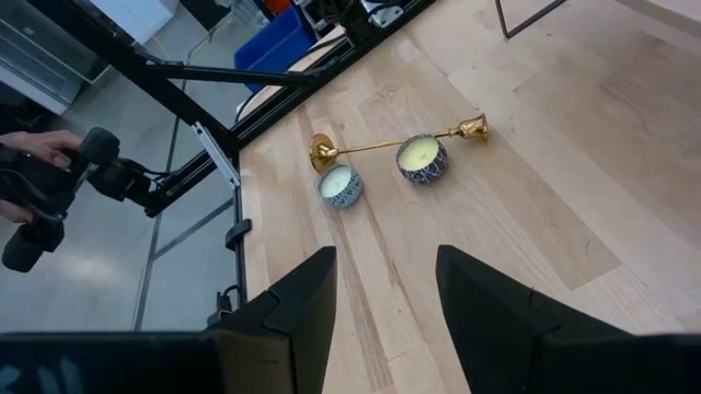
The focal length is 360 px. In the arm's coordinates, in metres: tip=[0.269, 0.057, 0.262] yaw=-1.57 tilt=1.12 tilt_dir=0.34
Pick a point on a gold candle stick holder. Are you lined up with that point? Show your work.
Gold candle stick holder: at (473, 129)
Spot straight below the gripper: (553, 388)
Offset right in the picture ≈ 0.003 m
Offset up in the picture ≈ 0.277 m
Picture right, in the arm's axes = (cos(yaw), sin(yaw)) = (cos(-1.57), sin(-1.57)) = (0.001, -1.000)
Picture up, in the arm's axes = (-sin(yaw), cos(yaw)) = (1.000, 0.001)
Move = offset right × picture right + offset up × picture up = 0.003 × (0.001, -1.000) + 0.277 × (1.000, 0.001) = (0.277, -0.003) m
New position = tip + move = (0.269, 0.057) + (0.277, -0.003) = (0.546, 0.054) m
Length of the move = √(0.277² + (-0.003)²) = 0.277 m
Lined up (within 0.02 m)? 0.277 ≥ 0.02, so no
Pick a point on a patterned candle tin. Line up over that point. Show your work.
Patterned candle tin: at (427, 174)
Spot straight below the gripper: (553, 388)
Offset right in the picture ≈ -0.063 m
Offset up in the picture ≈ 0.237 m
Picture right, in the arm's axes = (cos(yaw), sin(yaw)) = (cos(-1.57), sin(-1.57)) = (0.001, -1.000)
Picture up, in the arm's axes = (-sin(yaw), cos(yaw)) = (1.000, 0.001)
Move = offset right × picture right + offset up × picture up = -0.063 × (0.001, -1.000) + 0.237 × (1.000, 0.001) = (0.237, 0.063) m
New position = tip + move = (0.269, 0.057) + (0.237, 0.063) = (0.506, 0.120) m
Length of the move = √(0.237² + 0.063²) = 0.245 m
Lined up already (within 0.02 m)? 0.245 ≥ 0.02, so no
